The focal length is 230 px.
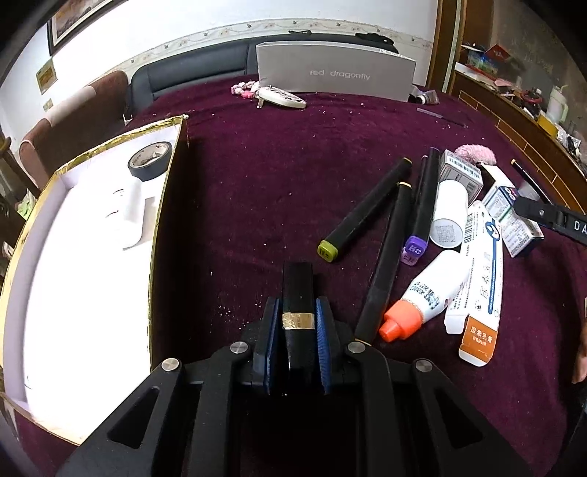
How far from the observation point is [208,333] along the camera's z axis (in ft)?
0.38

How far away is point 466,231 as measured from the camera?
147mm

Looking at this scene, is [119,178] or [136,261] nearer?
[136,261]

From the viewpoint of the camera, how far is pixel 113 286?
126 mm

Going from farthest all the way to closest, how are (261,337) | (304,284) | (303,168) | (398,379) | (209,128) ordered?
(209,128) → (303,168) → (304,284) → (261,337) → (398,379)

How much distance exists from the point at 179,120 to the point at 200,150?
49mm

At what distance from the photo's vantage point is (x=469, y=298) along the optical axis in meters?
0.11

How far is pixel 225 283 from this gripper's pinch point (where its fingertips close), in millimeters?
45

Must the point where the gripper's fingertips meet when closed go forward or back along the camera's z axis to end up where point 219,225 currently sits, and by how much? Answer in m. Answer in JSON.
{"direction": "forward", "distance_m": 0.032}

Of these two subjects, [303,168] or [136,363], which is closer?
[136,363]

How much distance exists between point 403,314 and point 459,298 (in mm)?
50

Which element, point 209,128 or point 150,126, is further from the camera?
point 209,128

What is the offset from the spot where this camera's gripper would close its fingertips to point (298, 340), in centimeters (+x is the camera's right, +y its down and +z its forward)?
(0.2, 0.7, -3.5)

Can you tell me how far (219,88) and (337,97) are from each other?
0.26 m

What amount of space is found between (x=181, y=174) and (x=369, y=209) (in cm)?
17.2

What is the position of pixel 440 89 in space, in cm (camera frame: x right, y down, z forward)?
(101.8, -110.0, 101.6)

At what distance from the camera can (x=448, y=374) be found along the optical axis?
3.75 inches

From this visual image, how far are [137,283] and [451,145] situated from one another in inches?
15.88

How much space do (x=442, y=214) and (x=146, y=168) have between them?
0.27m

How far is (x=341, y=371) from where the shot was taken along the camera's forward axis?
69 mm

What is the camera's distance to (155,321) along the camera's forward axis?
0.09 m

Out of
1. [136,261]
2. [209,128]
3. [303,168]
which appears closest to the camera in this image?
[136,261]

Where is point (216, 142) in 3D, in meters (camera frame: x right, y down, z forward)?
(-0.093, -0.126, 0.237)

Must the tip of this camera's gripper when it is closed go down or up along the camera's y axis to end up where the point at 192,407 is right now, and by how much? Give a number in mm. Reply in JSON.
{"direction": "down", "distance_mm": 21}

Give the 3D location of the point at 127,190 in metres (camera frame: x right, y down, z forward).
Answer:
(-0.134, -0.047, 0.141)

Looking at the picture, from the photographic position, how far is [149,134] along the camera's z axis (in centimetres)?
20.9

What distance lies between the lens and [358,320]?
0.364 feet
